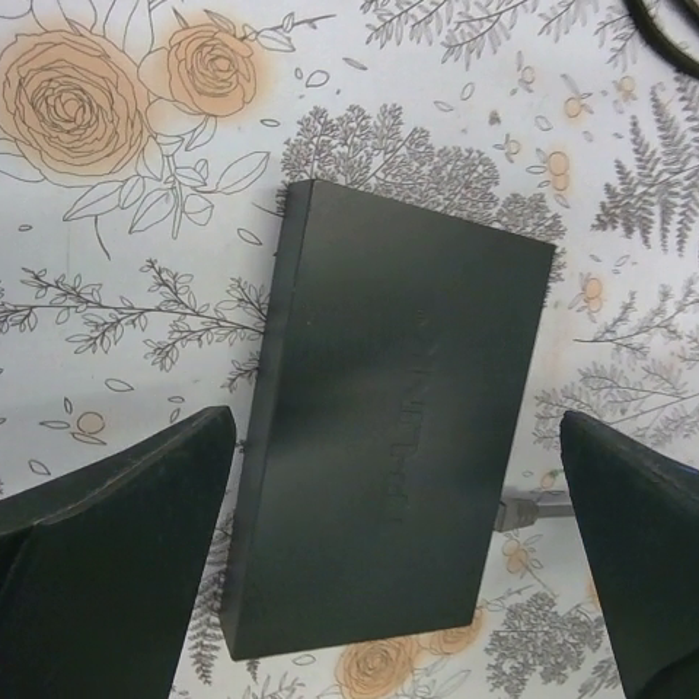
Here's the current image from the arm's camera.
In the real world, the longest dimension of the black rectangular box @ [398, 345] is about 0.157 metres.
